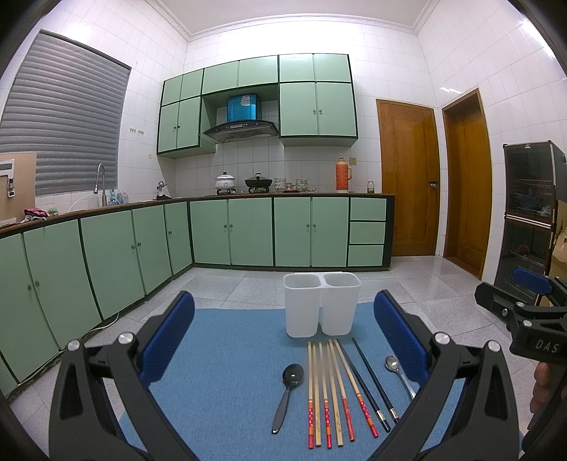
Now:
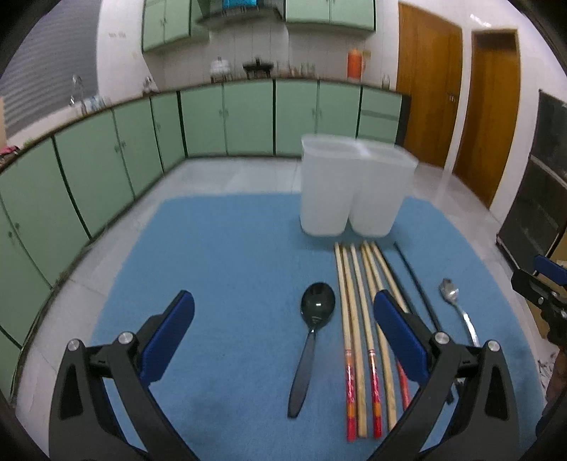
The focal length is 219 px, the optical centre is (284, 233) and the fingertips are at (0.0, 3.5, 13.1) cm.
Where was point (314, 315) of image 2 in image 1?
[291, 381]
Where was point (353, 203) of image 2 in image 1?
[321, 316]
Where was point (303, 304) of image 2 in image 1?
[284, 375]
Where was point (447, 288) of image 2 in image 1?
[390, 361]
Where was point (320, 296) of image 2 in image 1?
[294, 371]
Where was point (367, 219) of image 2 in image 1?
[331, 325]
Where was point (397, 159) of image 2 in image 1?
[349, 283]
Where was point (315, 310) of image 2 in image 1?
[291, 379]
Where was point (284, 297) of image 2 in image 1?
[272, 372]
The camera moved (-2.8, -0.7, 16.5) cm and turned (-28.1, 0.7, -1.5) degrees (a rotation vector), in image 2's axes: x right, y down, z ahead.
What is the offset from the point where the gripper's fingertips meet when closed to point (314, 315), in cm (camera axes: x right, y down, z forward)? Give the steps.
Match in image 1: (291, 381)
Lens distortion: too large to triangulate
Estimated depth ≈ 19.6 cm
Right of the camera ≈ 2.8 cm
Down from the camera ≈ 7.8 cm
From the fingertips = (right, down, depth) − fingertips = (2.8, 7.8, 19.6) − (0.0, 3.5, 13.1) = (2.8, 4.3, 6.5) cm
Would closing now pinch that exact spot? no
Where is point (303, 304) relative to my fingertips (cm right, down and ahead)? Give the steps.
Match in image 1: (284, 375)
Lens distortion: too large to triangulate
Estimated depth ≈ 20.7 cm
Right of the camera ≈ 1.9 cm
Down from the camera ≈ 7.0 cm
From the fingertips = (right, down, depth) − fingertips = (1.9, 7.0, 20.7) − (0.0, 3.5, 13.1) = (1.9, 3.5, 7.6) cm
Would closing now pinch that exact spot? no
